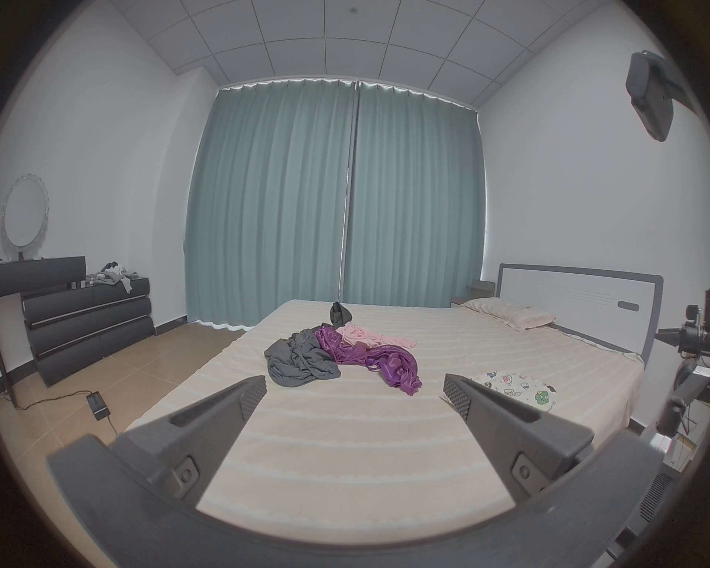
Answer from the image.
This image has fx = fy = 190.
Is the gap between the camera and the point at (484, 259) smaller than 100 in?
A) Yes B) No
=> A) Yes
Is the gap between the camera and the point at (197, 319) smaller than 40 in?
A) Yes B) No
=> B) No
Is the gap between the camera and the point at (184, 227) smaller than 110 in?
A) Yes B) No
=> A) Yes
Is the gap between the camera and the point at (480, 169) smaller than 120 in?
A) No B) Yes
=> B) Yes
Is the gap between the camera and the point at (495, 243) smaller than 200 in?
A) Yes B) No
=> A) Yes
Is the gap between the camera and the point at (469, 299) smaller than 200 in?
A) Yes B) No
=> A) Yes
